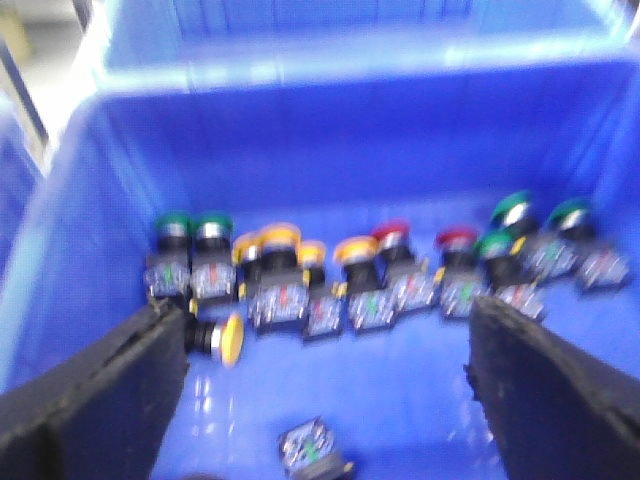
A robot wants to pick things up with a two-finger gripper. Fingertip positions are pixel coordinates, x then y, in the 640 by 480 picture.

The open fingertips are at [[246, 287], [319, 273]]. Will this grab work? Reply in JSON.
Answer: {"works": true}

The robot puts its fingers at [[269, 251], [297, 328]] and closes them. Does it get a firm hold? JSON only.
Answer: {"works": false, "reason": "finger_hits_object"}

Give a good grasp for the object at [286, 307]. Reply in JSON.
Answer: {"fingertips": [[248, 284], [319, 274]]}

